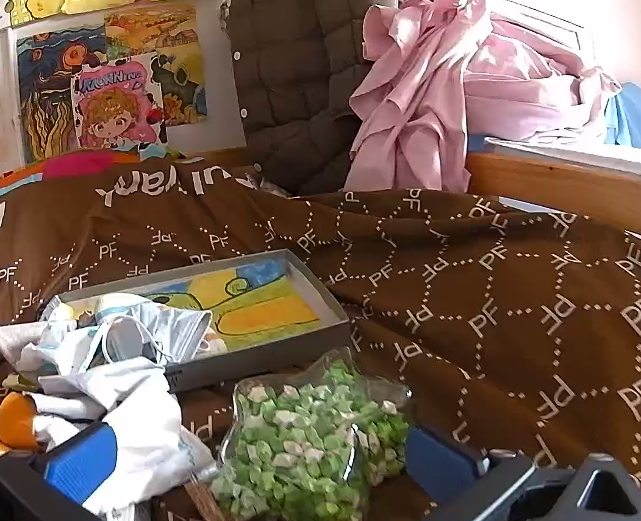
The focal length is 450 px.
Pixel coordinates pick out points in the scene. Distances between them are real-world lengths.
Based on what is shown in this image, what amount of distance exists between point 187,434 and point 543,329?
30.8 cm

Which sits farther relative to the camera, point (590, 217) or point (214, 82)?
point (214, 82)

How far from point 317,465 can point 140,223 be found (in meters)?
0.558

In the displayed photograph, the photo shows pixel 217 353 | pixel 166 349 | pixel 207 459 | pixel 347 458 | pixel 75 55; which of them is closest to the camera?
pixel 347 458

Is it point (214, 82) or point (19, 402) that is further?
point (214, 82)

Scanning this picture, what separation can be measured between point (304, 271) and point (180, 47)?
2.974ft

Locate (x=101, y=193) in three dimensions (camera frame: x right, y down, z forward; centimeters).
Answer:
(-39.2, -13.2, 75.0)

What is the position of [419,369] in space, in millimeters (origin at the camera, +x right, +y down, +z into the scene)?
(88, 93, 381)

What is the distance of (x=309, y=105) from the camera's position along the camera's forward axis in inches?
35.61

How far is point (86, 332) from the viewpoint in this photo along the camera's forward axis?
394mm

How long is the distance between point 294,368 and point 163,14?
1.130m

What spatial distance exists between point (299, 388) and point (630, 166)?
42.5 cm

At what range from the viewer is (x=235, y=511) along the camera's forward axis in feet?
0.863

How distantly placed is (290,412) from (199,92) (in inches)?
43.81

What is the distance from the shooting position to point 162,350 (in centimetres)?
39.5

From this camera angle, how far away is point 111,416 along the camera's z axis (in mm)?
302

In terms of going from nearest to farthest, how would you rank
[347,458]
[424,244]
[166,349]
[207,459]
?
[347,458], [207,459], [166,349], [424,244]

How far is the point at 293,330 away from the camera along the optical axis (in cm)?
51.6

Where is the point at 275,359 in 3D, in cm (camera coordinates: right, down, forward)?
(-4.4, 9.6, 43.5)

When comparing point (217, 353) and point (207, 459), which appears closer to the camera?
point (207, 459)

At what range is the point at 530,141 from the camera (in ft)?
2.017

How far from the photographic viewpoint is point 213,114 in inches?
48.67

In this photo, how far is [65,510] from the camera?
0.181ft
